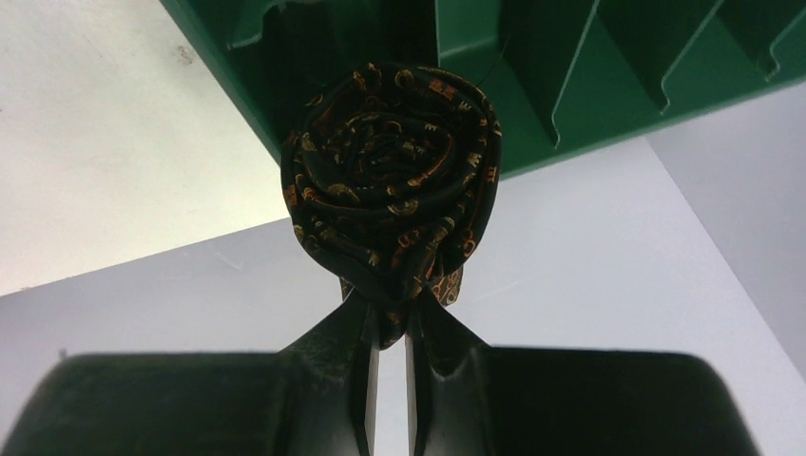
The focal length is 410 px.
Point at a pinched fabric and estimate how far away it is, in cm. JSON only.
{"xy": [390, 163], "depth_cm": 13.4}
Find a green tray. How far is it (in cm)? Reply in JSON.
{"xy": [597, 70], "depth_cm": 21.2}
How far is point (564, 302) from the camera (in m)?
0.382
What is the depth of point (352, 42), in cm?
20.5
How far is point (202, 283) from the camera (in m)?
0.383
